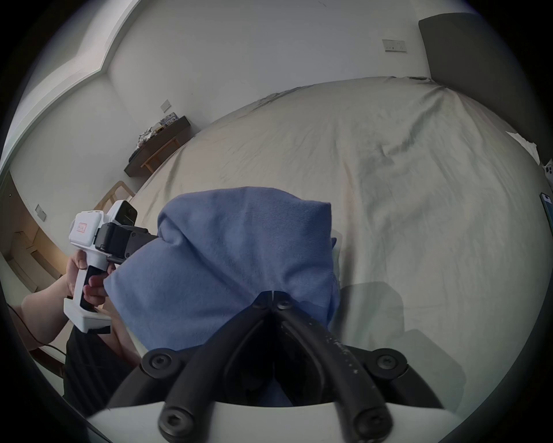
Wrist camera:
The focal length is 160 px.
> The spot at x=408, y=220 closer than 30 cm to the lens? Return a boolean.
True
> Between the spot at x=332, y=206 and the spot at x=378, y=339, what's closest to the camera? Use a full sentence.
Out of the spot at x=332, y=206 and the spot at x=378, y=339, closest to the camera is the spot at x=378, y=339.
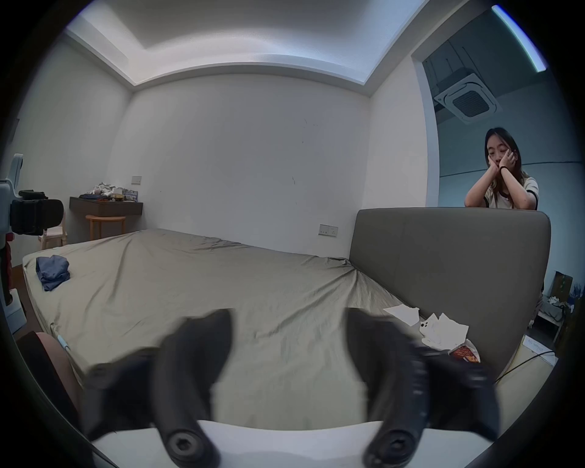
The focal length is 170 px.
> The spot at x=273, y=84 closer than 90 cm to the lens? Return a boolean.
False
